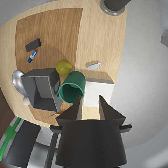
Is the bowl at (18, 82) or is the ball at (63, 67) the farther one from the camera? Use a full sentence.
Given the bowl at (18, 82) and the ball at (63, 67), the farther one from the lens is the bowl.
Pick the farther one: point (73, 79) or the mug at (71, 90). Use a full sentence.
Of point (73, 79) and the mug at (71, 90), the more distant from the viewpoint is the mug at (71, 90).
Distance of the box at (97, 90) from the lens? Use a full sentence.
Measured from the camera, the box at (97, 90) is 290 millimeters away.
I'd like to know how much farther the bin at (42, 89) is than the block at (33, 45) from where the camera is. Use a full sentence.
Depth-wise, the bin at (42, 89) exceeds the block at (33, 45) by 110 millimeters.
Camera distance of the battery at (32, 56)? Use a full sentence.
From the lens, the battery at (32, 56) is about 257 millimeters away.
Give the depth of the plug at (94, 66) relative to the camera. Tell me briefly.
The camera depth at the plug at (94, 66) is 272 millimeters.
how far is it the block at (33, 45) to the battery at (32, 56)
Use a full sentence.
As the crow flies, the block at (33, 45) to the battery at (32, 56) is 45 millimeters.
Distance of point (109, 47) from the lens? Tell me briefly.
The distance between the lens and point (109, 47) is 242 millimeters.
